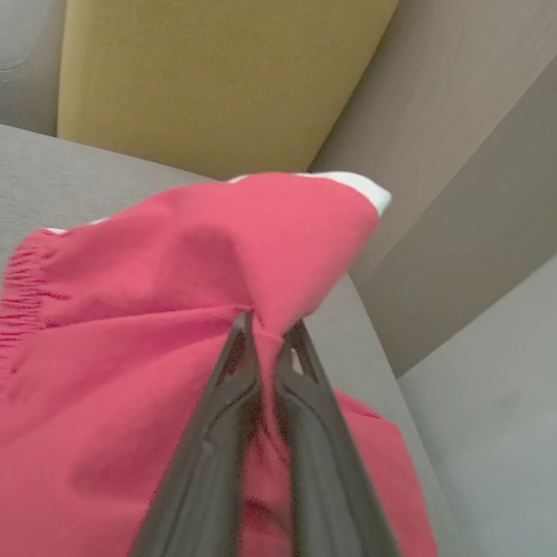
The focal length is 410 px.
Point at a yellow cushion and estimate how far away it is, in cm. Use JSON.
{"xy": [220, 47], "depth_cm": 37.9}
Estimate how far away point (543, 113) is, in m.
0.311
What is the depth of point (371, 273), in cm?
44.0
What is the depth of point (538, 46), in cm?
28.7
